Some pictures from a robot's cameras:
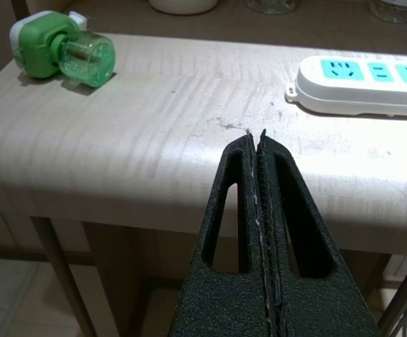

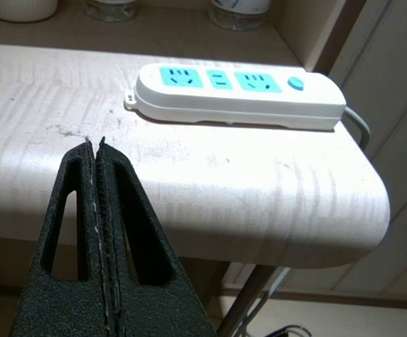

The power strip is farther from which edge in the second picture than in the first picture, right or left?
right
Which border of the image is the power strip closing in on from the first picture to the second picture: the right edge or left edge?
left edge
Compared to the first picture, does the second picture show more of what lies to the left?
no
